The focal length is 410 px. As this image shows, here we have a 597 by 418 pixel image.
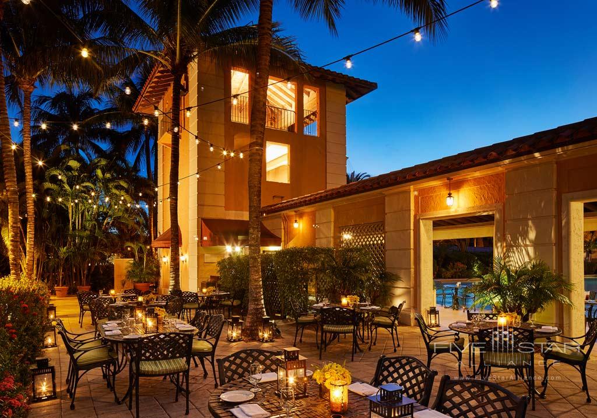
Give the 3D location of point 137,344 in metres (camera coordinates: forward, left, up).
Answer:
(4.69, 1.84, -1.55)

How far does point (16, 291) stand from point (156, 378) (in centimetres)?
270

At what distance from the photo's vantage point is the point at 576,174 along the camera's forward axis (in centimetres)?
687

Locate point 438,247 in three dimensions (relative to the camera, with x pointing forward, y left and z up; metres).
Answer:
(25.67, -8.75, -2.41)

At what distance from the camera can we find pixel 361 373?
20.1 ft

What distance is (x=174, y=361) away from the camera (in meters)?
5.03

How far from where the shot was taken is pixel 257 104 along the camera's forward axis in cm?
883

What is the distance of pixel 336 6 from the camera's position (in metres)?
9.34

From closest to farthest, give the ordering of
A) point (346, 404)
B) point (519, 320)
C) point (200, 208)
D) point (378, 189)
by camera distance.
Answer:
point (346, 404) < point (519, 320) < point (378, 189) < point (200, 208)

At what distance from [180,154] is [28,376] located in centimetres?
1401

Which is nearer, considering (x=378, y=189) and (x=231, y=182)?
(x=378, y=189)

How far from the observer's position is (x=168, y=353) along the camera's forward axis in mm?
4801

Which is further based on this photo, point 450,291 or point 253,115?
point 450,291

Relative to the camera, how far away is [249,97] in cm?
1658

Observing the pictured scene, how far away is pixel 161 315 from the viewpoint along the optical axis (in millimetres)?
5977

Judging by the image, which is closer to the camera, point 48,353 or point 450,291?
point 48,353

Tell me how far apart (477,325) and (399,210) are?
4.79 meters

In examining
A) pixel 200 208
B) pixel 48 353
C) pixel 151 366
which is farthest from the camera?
pixel 200 208

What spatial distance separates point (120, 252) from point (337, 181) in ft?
41.6

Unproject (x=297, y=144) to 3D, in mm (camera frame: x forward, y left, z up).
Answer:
(17484, 37, 2737)

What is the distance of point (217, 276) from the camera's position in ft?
49.9

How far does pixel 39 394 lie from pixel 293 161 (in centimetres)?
1339

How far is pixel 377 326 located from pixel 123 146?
22.1m
